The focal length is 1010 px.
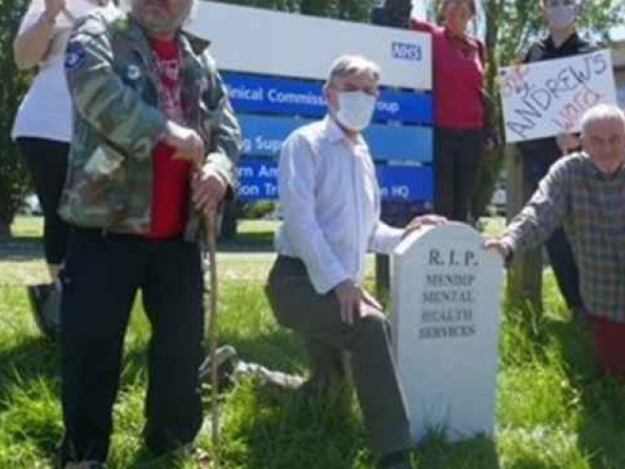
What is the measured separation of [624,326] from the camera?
4.98 meters

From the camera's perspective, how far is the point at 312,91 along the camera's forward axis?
610cm

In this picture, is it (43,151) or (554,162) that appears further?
(554,162)

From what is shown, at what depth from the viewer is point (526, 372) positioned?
5.42m

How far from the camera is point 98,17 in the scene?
3673 mm

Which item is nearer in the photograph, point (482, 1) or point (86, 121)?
point (86, 121)

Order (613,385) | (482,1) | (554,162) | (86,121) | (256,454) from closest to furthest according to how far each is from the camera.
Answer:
(86,121), (256,454), (613,385), (554,162), (482,1)

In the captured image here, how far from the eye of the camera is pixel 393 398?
13.0ft

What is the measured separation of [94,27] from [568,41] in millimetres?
3531

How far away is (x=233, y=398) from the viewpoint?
4550mm

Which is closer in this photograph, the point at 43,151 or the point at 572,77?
the point at 43,151

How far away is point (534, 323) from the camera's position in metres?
5.95

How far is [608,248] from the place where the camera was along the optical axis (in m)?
4.93

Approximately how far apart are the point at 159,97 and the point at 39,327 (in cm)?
202

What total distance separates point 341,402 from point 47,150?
1.72 metres

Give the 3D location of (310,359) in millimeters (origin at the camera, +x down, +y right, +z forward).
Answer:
(575, -10, 4630)

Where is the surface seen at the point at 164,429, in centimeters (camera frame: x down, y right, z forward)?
(77, -59, 404)

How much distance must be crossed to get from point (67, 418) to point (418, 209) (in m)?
3.33

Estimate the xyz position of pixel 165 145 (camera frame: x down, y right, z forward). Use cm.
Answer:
(-32, -53, 365)

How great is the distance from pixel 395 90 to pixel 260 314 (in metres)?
1.67

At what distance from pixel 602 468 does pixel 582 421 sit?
55 cm

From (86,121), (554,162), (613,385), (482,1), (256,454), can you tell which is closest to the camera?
(86,121)

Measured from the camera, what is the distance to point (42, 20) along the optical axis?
14.5 ft
